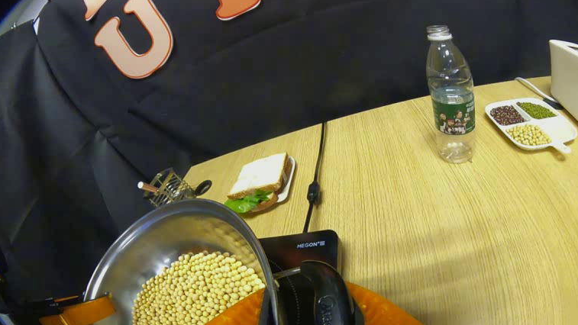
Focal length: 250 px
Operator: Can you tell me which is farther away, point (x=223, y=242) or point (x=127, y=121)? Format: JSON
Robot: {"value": "point (x=127, y=121)"}
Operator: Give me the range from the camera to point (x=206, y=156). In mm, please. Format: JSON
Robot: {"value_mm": 823}
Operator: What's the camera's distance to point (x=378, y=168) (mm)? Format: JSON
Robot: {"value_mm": 385}
